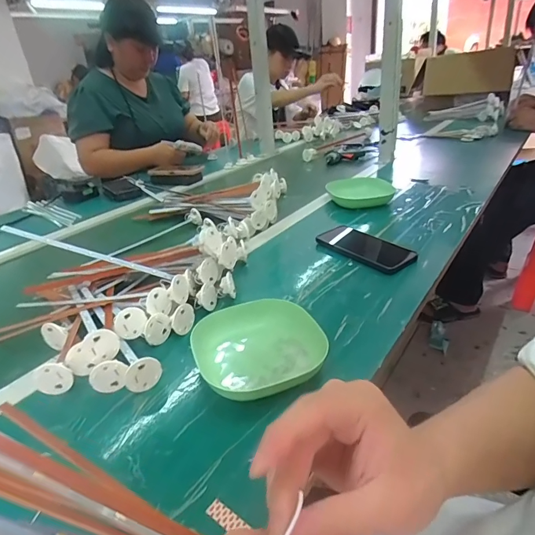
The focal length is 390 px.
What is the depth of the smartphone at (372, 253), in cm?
64.6
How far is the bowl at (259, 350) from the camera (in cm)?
43.6
